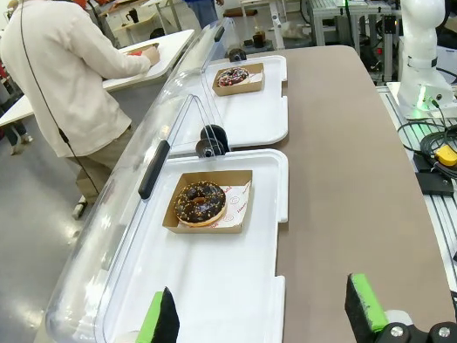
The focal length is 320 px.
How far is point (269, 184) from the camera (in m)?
0.570
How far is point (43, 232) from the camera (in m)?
1.996
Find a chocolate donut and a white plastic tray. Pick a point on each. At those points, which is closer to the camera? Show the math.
Chocolate donut: pixel (200, 203), depth ≈ 54.8 cm
White plastic tray: pixel (254, 118), depth ≈ 73.5 cm
Compare the depths: 54.8 < 73.5
Closer to the camera: chocolate donut
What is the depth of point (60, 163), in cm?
258.6
